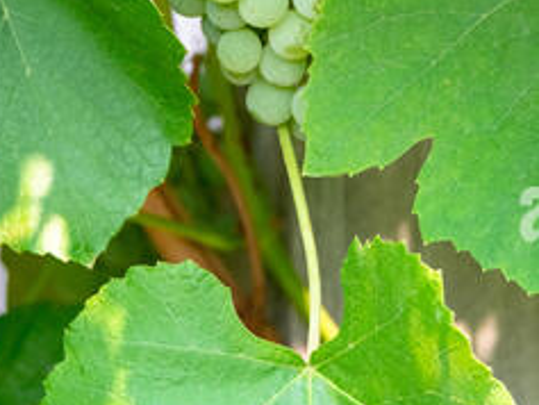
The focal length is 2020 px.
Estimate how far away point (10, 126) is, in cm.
54.6
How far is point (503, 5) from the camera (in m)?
0.552
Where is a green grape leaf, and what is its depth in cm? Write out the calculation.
Location: (269, 385)
Edge pixels: (46, 381), (478, 362)
Size in the image = sqrt((478 - 46)**2 + (381 - 362)**2) = 432 px
Actual size ~ 11.7 cm
Depth = focal length * actual size / size in the image = 2020 * 11.7 / 432 = 54.7 cm
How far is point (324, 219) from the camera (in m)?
0.711
